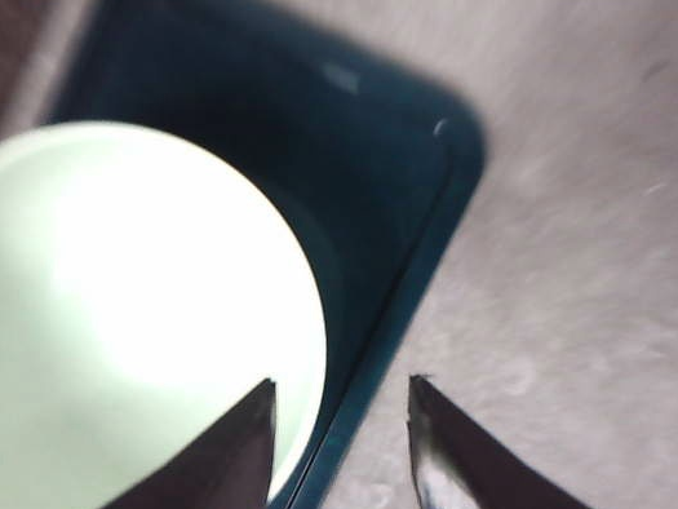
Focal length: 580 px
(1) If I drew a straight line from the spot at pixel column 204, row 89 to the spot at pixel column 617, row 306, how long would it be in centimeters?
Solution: 17.8 centimeters
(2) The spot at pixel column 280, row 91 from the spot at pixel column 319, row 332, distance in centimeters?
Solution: 10.3 centimeters
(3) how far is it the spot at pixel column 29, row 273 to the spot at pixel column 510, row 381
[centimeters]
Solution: 17.9 centimeters
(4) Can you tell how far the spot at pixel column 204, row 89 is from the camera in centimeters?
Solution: 22.4 centimeters
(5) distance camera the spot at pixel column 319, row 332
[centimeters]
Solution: 16.8 centimeters
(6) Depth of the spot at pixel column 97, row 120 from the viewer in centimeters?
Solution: 22.6 centimeters
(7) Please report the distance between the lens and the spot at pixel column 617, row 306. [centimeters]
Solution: 22.4 centimeters
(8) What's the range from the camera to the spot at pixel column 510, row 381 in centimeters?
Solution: 22.7 centimeters
